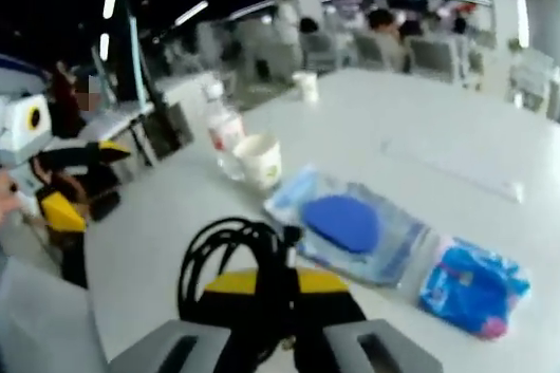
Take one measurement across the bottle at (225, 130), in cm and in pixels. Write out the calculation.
True span ~ 5.6 cm
Endpoints: (209, 133), (243, 127)
Apparent span = sqrt((243 - 209)**2 + (133 - 127)**2) = 35 px
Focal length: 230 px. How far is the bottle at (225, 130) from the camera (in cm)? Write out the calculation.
Depth = focal length * true span / apparent span = 230 * 5.6 / 35 = 36.8 cm
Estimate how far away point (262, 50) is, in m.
4.002
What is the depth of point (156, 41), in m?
3.538
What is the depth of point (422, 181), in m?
0.301
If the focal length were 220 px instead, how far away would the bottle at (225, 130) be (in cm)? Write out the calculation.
Depth = focal length * true span / apparent span = 220 * 5.6 / 35 = 35.2 cm
